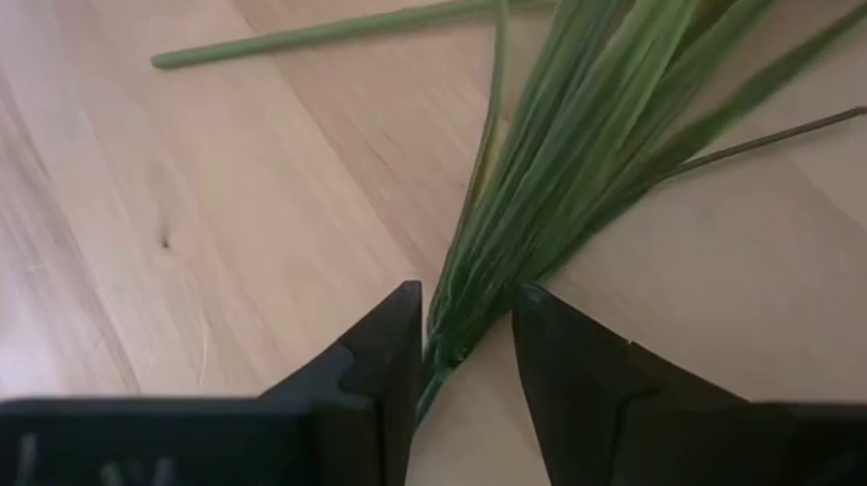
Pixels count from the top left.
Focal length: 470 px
Give the horizontal offset in the image from the fingertips to the stem at <414, 18>. Give it in cm.
Answer:
The left/right gap between the gripper fingers and the stem at <414, 18> measures 1.5 cm to the left.
What forward distance along the approach axis separates the fingertips from the stem at <414, 18>? Give it in cm.
Answer:
In the pointing direction, the distance still to close between the jaws and the stem at <414, 18> is 7.3 cm.
Operator here: in the gripper camera, should I jog up or down to aim at the stem at <414, 18>?
Answer:
In image space, the end effector points at the stem at <414, 18> after moving up.
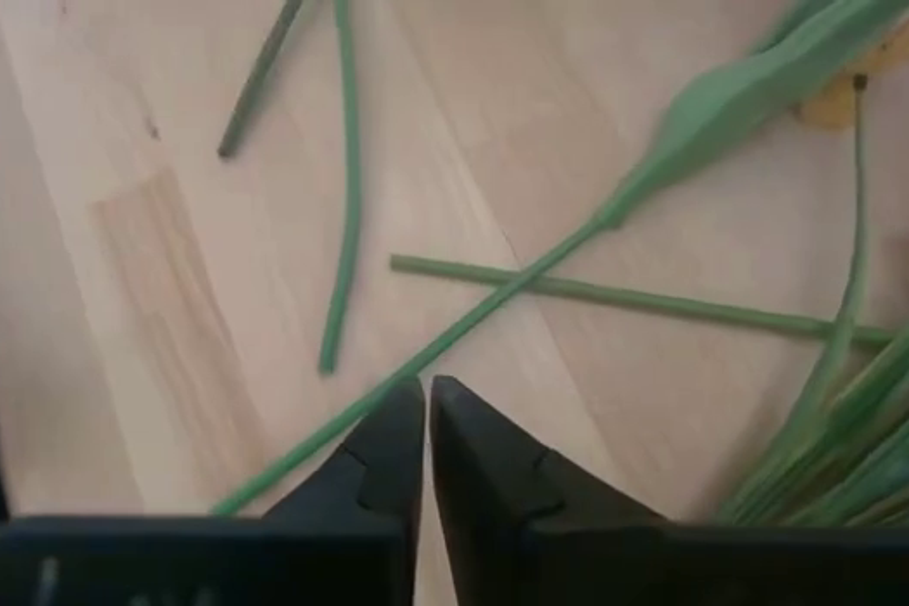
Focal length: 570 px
Give the horizontal offset in the image from the fingertips to the thin green stem at <674, 305>. Give it in cm.
Answer:
The left/right gap between the gripper fingers and the thin green stem at <674, 305> measures 7.7 cm to the right.
What forward distance along the approach axis separates the fingertips from the thin green stem at <674, 305>? Give it in cm.
Answer:
In the pointing direction, the distance still to close between the jaws and the thin green stem at <674, 305> is 5.8 cm.
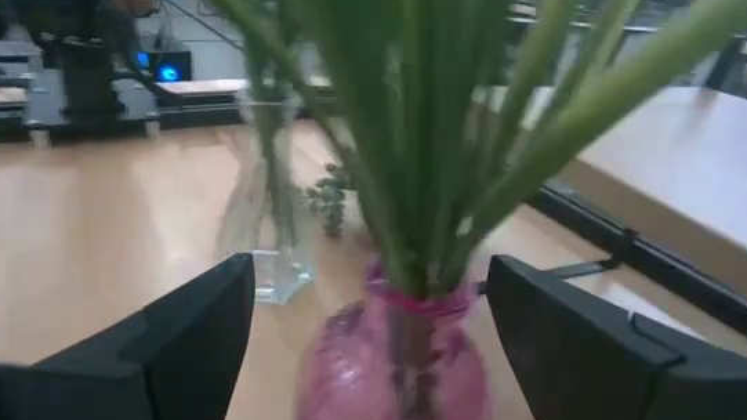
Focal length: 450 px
Give the horizontal offset in the image from the fingertips to the vase at <264, 223>. Give it in cm.
Answer:
The left/right gap between the gripper fingers and the vase at <264, 223> measures 5.6 cm to the left.
What forward distance along the approach axis separates the fingertips from the vase at <264, 223>? Give it in cm.
Answer:
In the pointing direction, the distance still to close between the jaws and the vase at <264, 223> is 16.5 cm.
